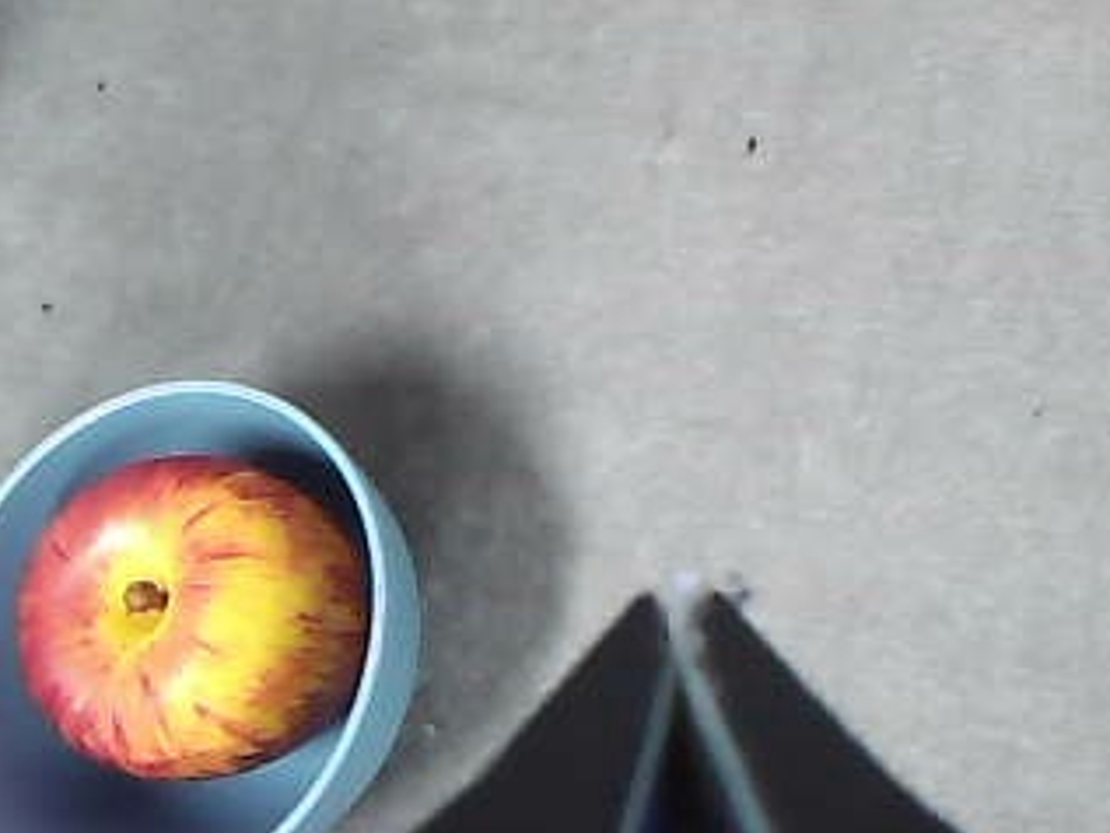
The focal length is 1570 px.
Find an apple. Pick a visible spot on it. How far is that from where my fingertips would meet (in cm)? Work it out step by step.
Where the fingertips would meet: pixel (684, 631), depth ≈ 13.4 cm
Apple: pixel (194, 596), depth ≈ 35.3 cm
Ahead = object depth - fingertip depth = 35.3 - 13.4 = 21.9 cm
Right of the fingertips ≈ -11.0 cm
Down from the fingertips ≈ 3.4 cm
Distance = sqrt(ahead^2 + right^2 + down^2) = sqrt(21.9^2 + (-11.0)^2 + 3.4^2) = 24.7 cm
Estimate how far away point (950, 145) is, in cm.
39.8
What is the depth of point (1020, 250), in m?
0.383
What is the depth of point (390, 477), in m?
0.422
